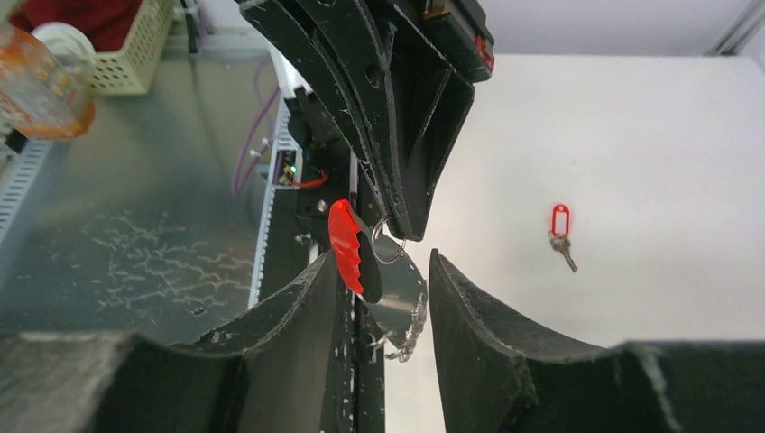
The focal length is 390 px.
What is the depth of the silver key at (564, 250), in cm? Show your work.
Actual size ≈ 5.0 cm
Endpoints: (556, 237), (577, 269)
Apparent size = √((577 − 556)² + (269 − 237)²) = 38 px
Depth = focal length × actual size / apparent size = 390 × 5.0 / 38 = 51.3 cm
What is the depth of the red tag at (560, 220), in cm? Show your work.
Actual size ≈ 4.4 cm
Endpoints: (560, 204), (560, 235)
Apparent size = 235 − 204 = 31 px
Depth = focal length × actual size / apparent size = 390 × 4.4 / 31 = 55.4 cm
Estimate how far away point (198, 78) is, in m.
0.659
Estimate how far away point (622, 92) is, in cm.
67.2
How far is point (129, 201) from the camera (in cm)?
53.5
